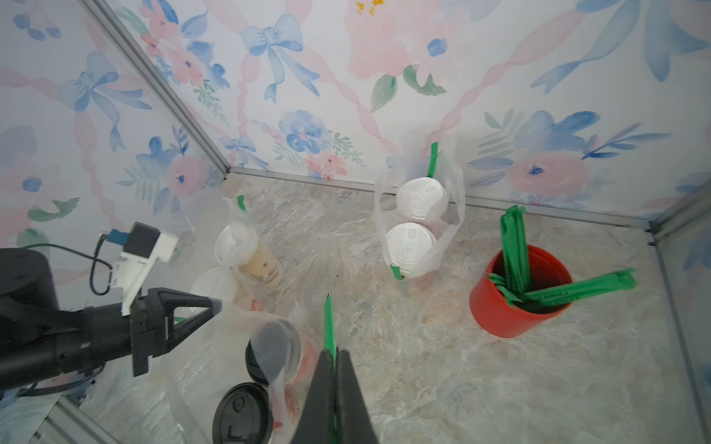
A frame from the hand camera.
distance from camera to the red straw cup at (512, 306) (centimeters) ... 36
camera-to-spot at pixel (92, 366) distance (centimeters) ... 26
the spot at pixel (503, 171) z distance from camera (centimeters) ... 56
line length the red straw cup at (512, 306) to the spot at pixel (47, 134) (centimeters) ... 93
3D distance between the spot at pixel (362, 90) and the spot at pixel (181, 110) (centimeters) ... 59
nearer item, the spot at pixel (362, 90) vs the spot at pixel (181, 110) ... spot at pixel (362, 90)
the spot at pixel (391, 405) vs the spot at pixel (47, 134) farther ... spot at pixel (47, 134)
camera range to the spot at pixel (200, 255) (centimeters) ... 48
